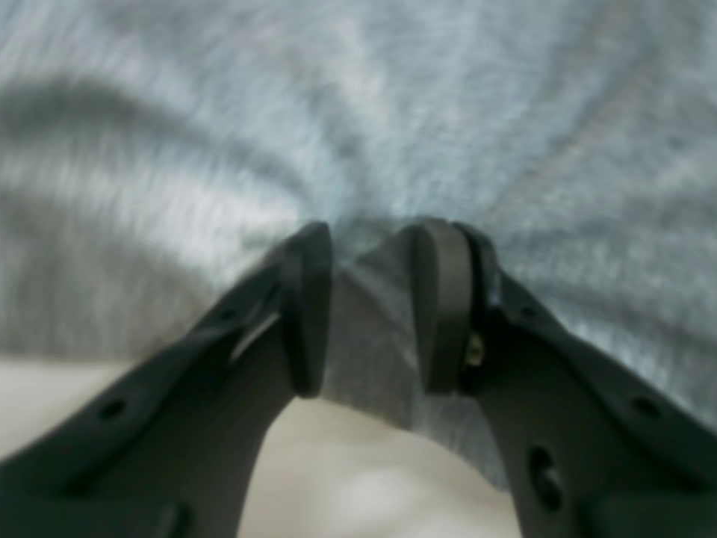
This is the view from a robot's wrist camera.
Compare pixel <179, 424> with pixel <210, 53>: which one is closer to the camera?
pixel <179, 424>
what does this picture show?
A close-up of a two-fingered gripper at a piece of rumpled grey fabric lying over a light surface.
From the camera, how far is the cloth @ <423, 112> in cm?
roughly 11.4 cm
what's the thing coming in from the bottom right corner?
It's a dark gripper finger, most likely one of the robot's own.
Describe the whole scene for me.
Two dark gripper fingers reach in from the bottom corners toward a wrinkled grey fabric that fills most of the view. Folds in the fabric gather around the fingertips, and a pale, cream-coloured surface shows along the bottom. The image is a bit blurry.
